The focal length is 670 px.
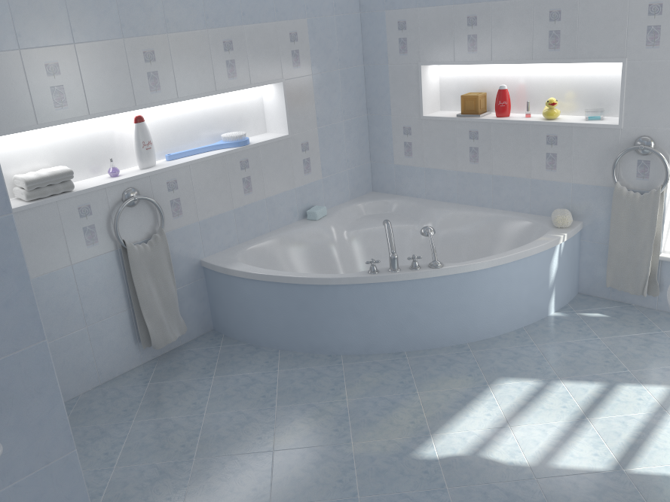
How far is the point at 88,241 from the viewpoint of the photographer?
128 inches

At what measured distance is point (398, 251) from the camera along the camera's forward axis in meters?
4.33

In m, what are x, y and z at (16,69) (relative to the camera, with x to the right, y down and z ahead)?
(-1.37, -0.78, 2.88)

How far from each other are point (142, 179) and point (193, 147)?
515 mm

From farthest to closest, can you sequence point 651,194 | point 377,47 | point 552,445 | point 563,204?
point 377,47, point 563,204, point 651,194, point 552,445

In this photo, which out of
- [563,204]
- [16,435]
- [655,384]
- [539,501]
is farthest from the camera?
[563,204]

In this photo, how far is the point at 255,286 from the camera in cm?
356

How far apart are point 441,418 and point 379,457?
37 centimetres

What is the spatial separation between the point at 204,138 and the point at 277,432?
182cm

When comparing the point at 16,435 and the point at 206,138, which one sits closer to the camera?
the point at 16,435

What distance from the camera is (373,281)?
3345mm

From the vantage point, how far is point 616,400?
9.60ft

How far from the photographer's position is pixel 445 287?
11.1 feet

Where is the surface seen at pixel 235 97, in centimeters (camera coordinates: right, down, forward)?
(-60, -92, 401)

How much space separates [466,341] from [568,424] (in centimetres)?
82

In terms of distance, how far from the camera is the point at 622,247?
3.64 meters

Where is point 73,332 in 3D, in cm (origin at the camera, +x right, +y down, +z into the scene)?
(-129, 40, 328)

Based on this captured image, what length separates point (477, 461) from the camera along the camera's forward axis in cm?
262

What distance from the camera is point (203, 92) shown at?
142 inches

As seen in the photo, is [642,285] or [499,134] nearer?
[642,285]

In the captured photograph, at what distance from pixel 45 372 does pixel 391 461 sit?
1468 millimetres

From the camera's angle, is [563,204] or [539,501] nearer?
[539,501]

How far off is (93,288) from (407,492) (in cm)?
184
